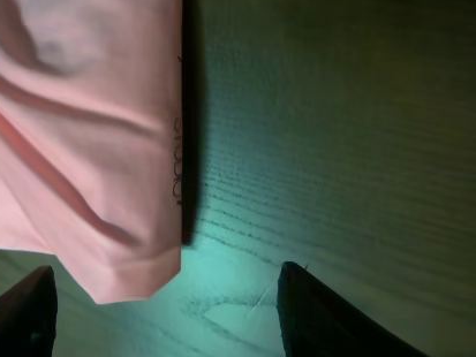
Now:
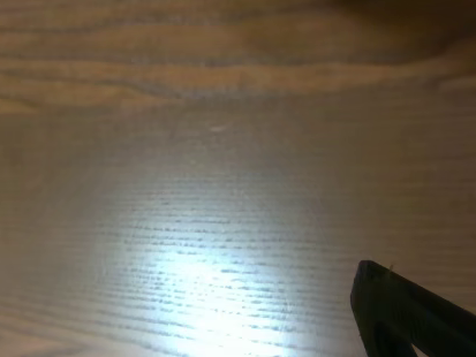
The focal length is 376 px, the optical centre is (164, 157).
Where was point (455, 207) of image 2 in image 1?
out of view
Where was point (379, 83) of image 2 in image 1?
out of view
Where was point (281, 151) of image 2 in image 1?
out of view
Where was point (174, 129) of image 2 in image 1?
[411, 8]
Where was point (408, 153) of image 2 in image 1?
out of view
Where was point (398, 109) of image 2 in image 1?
out of view
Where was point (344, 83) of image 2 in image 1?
out of view
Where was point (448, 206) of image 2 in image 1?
out of view
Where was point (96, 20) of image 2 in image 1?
out of view
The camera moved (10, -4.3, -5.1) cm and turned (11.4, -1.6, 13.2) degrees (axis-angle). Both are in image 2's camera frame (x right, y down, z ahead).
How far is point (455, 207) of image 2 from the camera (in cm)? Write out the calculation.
Match in image 1: out of view, so can't triangulate
Depth ≈ 19.7 cm
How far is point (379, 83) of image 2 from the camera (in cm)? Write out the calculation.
Match in image 1: out of view, so can't triangulate
Depth ≈ 19.9 cm
